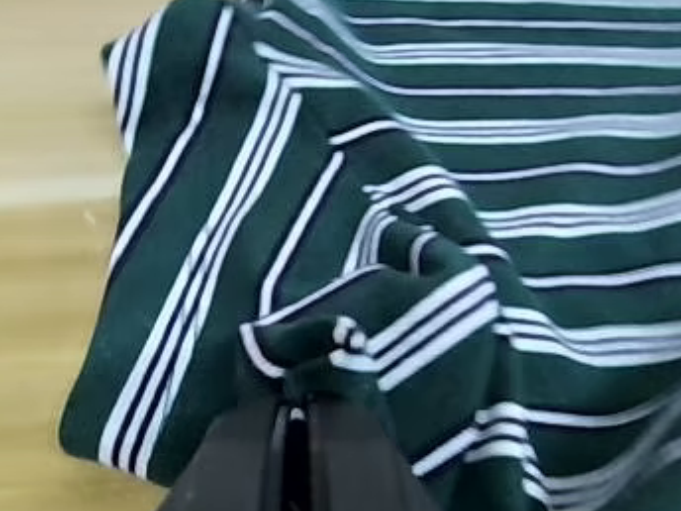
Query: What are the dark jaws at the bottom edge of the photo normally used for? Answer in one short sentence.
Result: They are used for gripping and moving objects.
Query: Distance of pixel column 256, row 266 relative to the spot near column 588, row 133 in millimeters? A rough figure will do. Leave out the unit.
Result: 105
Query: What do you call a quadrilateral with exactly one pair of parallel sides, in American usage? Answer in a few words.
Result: A trapezoid.
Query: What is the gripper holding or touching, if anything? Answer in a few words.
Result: Green and white striped fabric.
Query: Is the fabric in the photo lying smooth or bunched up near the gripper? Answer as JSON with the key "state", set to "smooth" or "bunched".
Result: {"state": "bunched"}
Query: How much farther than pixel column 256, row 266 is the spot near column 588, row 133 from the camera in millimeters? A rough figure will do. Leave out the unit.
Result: 52
